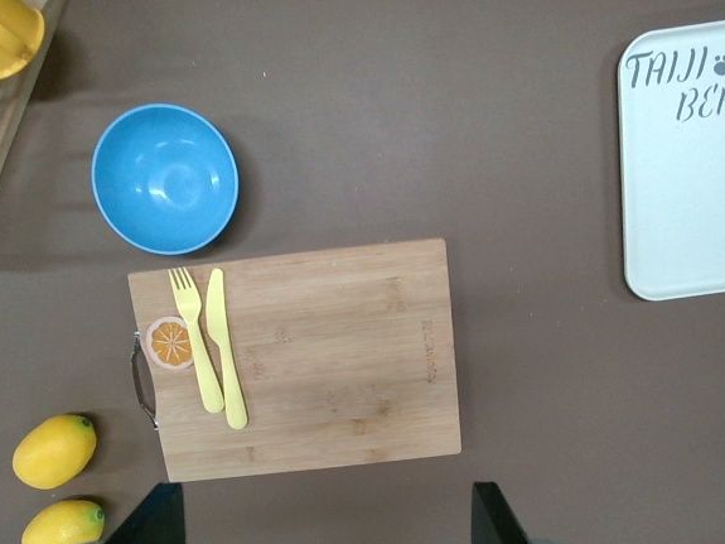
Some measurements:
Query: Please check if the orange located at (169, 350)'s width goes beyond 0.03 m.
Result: yes
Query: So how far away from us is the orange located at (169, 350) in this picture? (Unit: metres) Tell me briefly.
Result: About 0.511 m.
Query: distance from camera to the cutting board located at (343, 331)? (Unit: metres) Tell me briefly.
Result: Roughly 0.512 m from the viewpoint.
